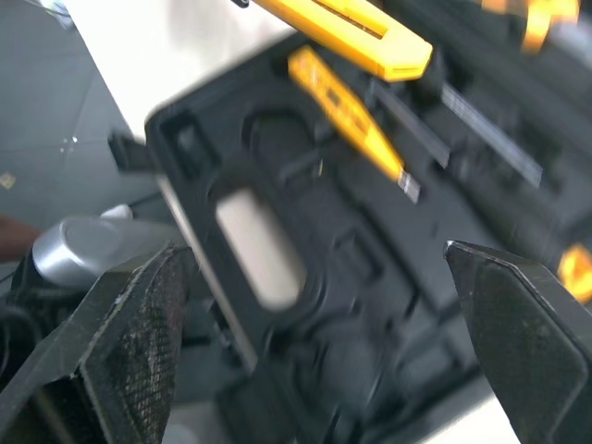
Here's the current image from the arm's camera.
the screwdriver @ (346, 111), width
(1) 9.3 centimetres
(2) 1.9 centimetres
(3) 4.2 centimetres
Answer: 2
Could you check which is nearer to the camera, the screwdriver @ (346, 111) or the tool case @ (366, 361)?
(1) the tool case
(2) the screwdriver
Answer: 1
